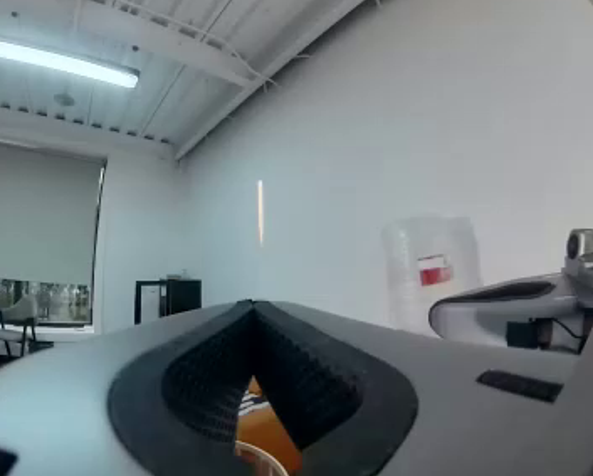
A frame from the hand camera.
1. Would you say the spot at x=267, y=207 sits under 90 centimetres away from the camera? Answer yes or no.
no
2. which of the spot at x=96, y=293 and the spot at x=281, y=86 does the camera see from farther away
the spot at x=96, y=293
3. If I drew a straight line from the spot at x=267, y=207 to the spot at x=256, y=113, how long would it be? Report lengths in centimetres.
~96 centimetres
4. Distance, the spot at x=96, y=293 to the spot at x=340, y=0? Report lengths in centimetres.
~387 centimetres
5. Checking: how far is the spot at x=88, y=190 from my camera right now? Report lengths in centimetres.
~262 centimetres
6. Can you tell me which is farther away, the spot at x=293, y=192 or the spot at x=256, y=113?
the spot at x=256, y=113
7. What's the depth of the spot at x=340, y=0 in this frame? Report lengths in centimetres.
~123 centimetres
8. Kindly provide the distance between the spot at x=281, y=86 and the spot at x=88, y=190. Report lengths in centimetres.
~287 centimetres
